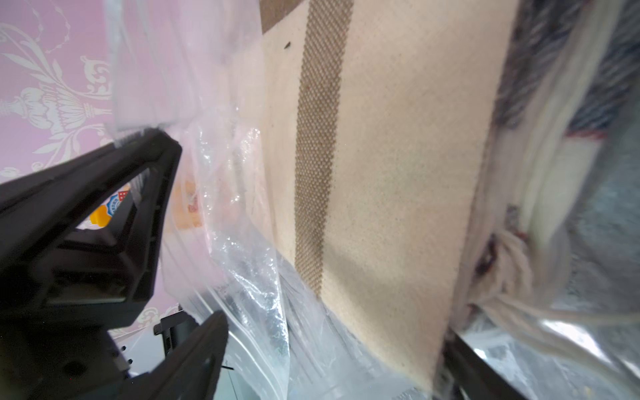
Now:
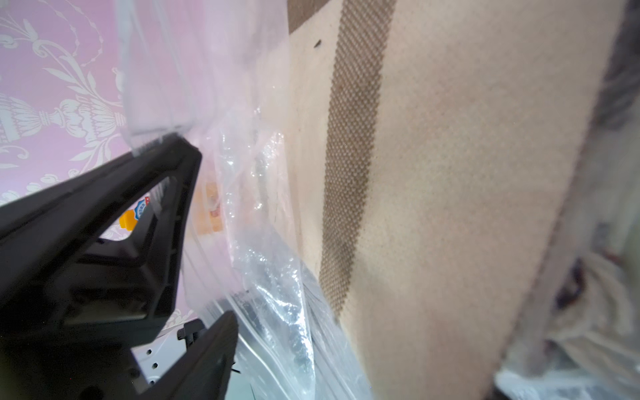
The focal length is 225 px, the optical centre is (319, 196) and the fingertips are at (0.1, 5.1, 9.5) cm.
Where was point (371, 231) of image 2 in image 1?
[336, 216]
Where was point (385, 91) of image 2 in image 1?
[344, 92]
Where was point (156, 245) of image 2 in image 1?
[135, 233]
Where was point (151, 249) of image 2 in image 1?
[130, 237]
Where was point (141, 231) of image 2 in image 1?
[118, 221]
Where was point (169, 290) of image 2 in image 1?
[148, 276]
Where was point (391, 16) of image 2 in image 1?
[348, 25]
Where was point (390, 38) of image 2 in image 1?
[347, 45]
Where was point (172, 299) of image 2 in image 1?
[151, 285]
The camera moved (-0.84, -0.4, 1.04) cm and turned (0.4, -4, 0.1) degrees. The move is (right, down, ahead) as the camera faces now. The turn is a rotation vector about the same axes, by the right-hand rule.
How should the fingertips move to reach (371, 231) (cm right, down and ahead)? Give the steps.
In image 1: (336, 216)
Lens distortion: small
With the camera's turn undone = (336, 216) rotated by (-0.4, 4, -0.1) degrees = (352, 218)
Shift in x = 352 - 371 = -19 px
Pixels from centre = 352 - 319 = 33 px
Depth = (focal length * move right - pixels from centre * move ahead) / shift = (225 * (-0.84) - 33 * 1.04) / (-19) = (-189 - 34.32) / (-19) = -223.32 / (-19) = 11.8 cm
Right of the camera = (x - centre x) * depth / focal length = (371 - 319) * 11.8 / 225 = 2.7 cm
Down from the camera = (y - centre y) * depth / focal length = (231 - 196) * 11.8 / 225 = 1.8 cm
Offset = (right, down, depth) - fingertips = (2.7, 1.8, 11.8) - (0.1, 5.1, 9.5) = (2.6, -3.3, 2.3) cm
Would the fingertips close on that exact spot? no
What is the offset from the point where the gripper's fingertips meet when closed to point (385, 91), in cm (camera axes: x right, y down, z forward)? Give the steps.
In image 1: (344, 92)
Lens distortion: small
With the camera's turn undone = (344, 92) rotated by (-0.4, 4, -0.1) degrees = (360, 93)
Shift in x = 360 - 385 = -25 px
Pixels from centre = 360 - 319 = 41 px
Depth = (focal length * move right - pixels from centre * move ahead) / shift = (225 * (-0.84) - 41 * 1.04) / (-25) = (-189 - 42.64) / (-25) = -231.64 / (-25) = 9.3 cm
Right of the camera ~ 2.7 cm
Down from the camera ~ -4.1 cm
Offset = (right, down, depth) - fingertips = (2.7, -4.1, 9.3) - (0.1, 5.1, 9.5) = (2.6, -9.2, -0.2) cm
Would the fingertips close on that exact spot? no
